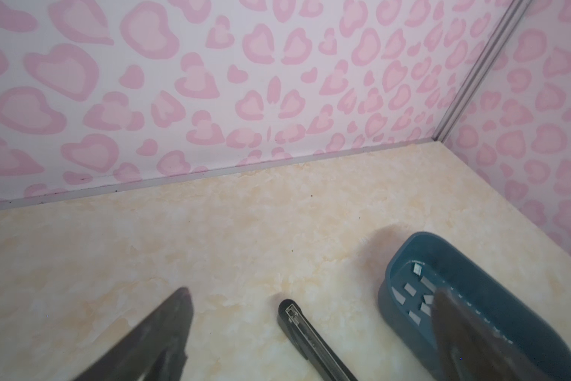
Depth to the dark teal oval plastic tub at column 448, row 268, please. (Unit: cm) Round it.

43

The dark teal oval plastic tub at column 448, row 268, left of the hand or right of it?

right

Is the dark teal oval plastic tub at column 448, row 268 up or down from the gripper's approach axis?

down

